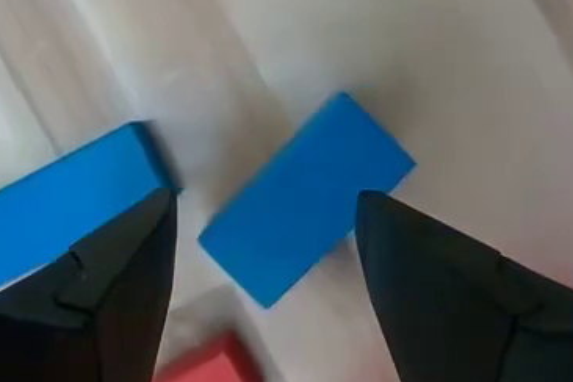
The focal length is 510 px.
Which way to the red block at (213,376) from the tool tip, left or right?
left
In the hand cam, gripper up or down to aim squarely at the blue block at (284,223)?
down
Does pointing the jaws straight at the red block at (213,376) require an upward or a downward shift in the gripper camera image?
down
How far away from the viewer does the blue block at (284,223) sit, in centimeters? Leave out the unit.
14
